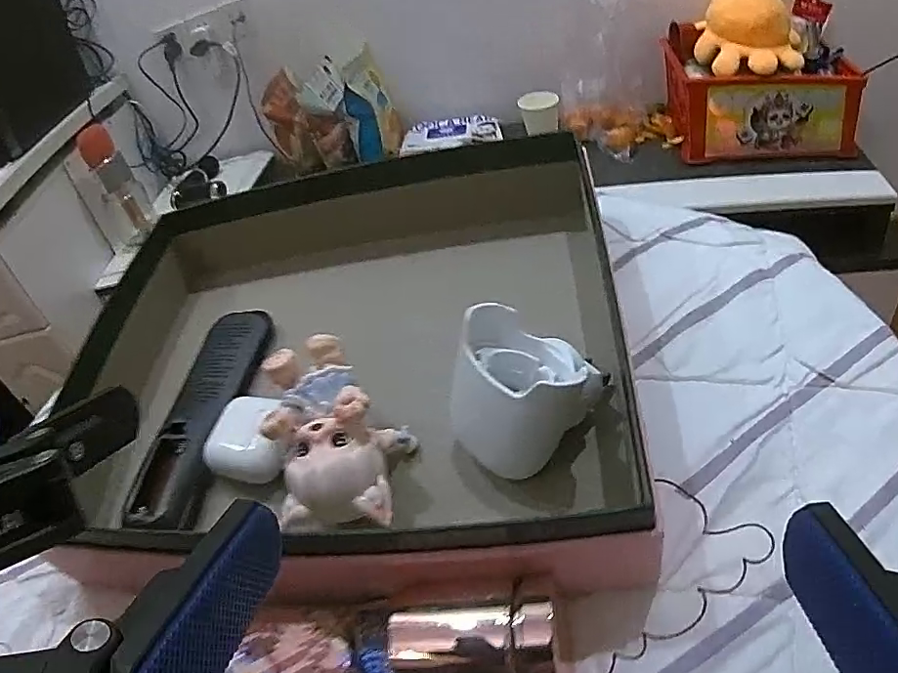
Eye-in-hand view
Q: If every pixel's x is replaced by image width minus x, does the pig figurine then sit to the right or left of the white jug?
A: right
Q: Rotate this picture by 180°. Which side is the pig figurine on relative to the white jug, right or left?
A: right
